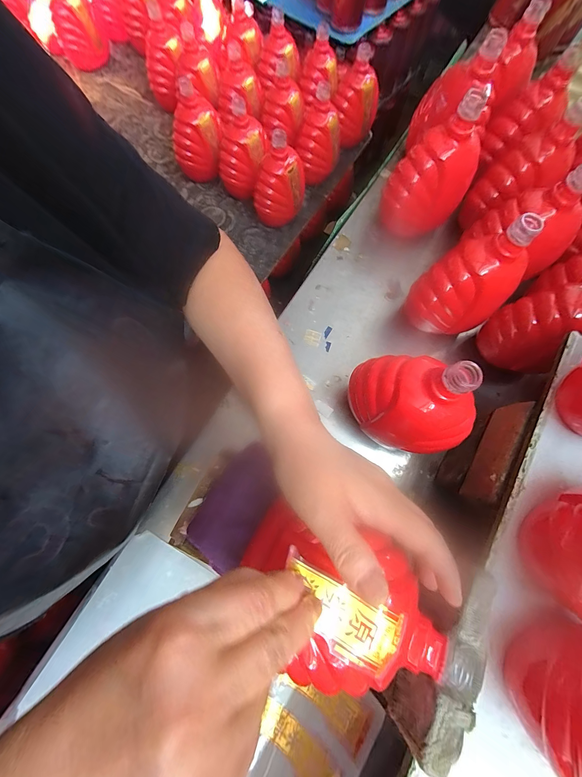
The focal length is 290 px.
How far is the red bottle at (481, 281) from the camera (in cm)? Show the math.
Edge pixels: (418, 329), (540, 216)
Physical size ~ 20.8 cm
Apparent size = sqrt((540 - 418)**2 + (329 - 216)**2) = 166 px
Distance from the camera = focal length * physical size / apparent size = 290 * 20.8 / 166 = 36.3 cm
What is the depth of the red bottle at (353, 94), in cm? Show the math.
Edge pixels: (360, 42), (360, 141)
Physical size ~ 23.2 cm
Apparent size = 141 - 42 = 99 px
Distance from the camera = focal length * physical size / apparent size = 290 * 23.2 / 99 = 68.0 cm
